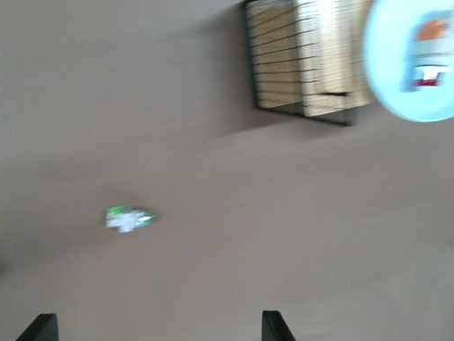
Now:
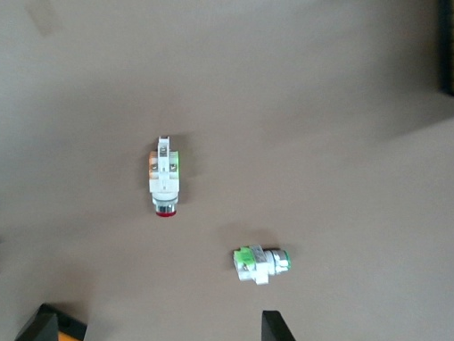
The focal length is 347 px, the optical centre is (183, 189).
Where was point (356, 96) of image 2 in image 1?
[199, 101]
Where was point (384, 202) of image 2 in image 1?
[221, 182]
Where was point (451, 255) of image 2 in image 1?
[271, 233]
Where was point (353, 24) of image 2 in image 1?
[196, 53]
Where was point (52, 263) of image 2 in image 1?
out of view
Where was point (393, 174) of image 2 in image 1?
[226, 162]
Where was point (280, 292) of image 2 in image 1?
[145, 250]
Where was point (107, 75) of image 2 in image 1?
[27, 56]
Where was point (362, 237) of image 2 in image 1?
[207, 209]
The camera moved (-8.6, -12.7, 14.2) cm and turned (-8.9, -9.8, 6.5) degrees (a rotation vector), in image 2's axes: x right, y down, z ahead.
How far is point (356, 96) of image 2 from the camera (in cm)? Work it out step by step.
In image 1: (199, 101)
Lens distortion: small
Corrected for the turn = (199, 101) rotated by (8.9, 9.8, -6.5) degrees = (248, 33)
Shift in x = 248 − 356 = -108 px
Pixels from centre = 248 − 183 = 65 px
Depth = (focal length × move right − pixels from centre × move ahead) / shift = (347 × (-8.6) − 65 × 14.2) / (-108) = (-2984.2 − 923) / (-108) = -3907.2 / (-108) = 36.2 cm
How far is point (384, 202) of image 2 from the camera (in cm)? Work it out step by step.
In image 1: (221, 182)
Lens distortion: small
Corrected for the turn = (221, 182) rotated by (8.9, 9.8, -6.5) degrees = (280, 118)
Shift in x = 280 − 384 = -104 px
Pixels from centre = 280 − 183 = 97 px
Depth = (focal length × move right − pixels from centre × move ahead) / shift = (347 × (-8.6) − 97 × 14.2) / (-104) = (-2984.2 − 1377.4) / (-104) = -4361.6 / (-104) = 41.9 cm
